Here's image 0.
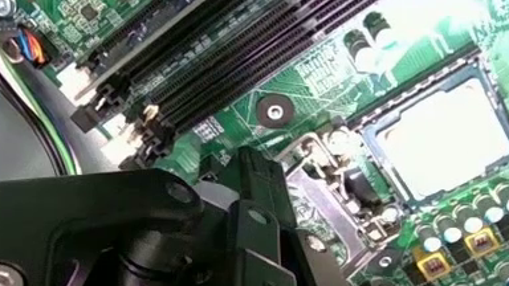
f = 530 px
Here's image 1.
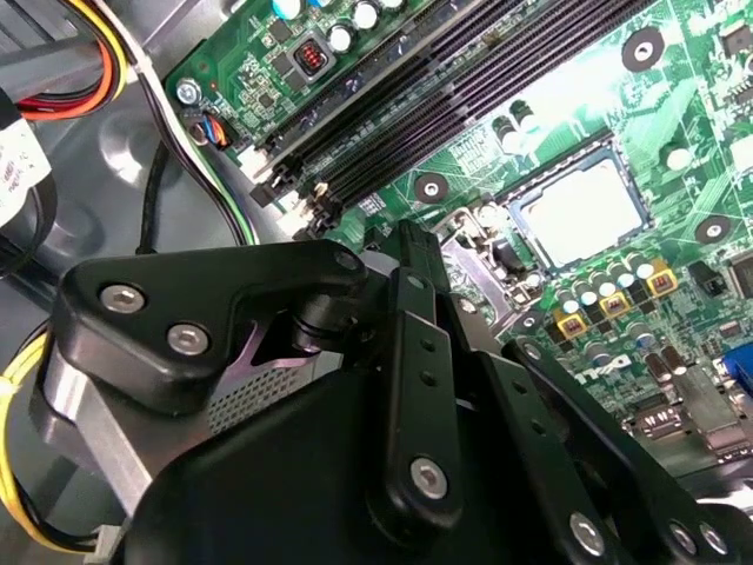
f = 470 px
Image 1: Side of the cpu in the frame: right.
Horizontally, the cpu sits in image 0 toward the right.
